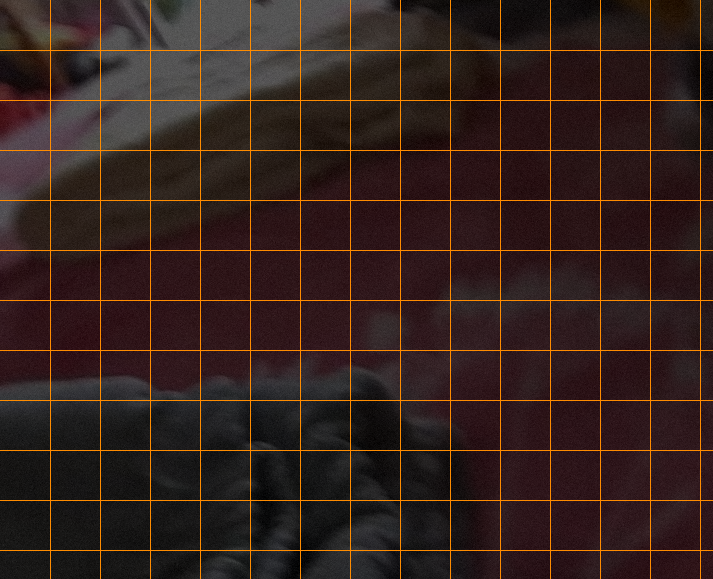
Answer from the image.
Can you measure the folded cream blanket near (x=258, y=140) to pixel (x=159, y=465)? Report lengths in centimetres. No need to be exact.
24 centimeters.
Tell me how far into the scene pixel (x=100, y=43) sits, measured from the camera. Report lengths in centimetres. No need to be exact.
155 centimeters.
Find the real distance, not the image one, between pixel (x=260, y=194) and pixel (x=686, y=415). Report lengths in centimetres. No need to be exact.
23 centimeters.
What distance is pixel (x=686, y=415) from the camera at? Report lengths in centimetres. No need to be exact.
16 centimeters.
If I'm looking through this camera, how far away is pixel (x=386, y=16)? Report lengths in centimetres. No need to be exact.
38 centimeters.
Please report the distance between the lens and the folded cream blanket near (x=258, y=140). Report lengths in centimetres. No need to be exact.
34 centimeters.
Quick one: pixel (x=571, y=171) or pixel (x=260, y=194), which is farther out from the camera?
Pixel (x=260, y=194).
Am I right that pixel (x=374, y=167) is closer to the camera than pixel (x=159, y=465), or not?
No.
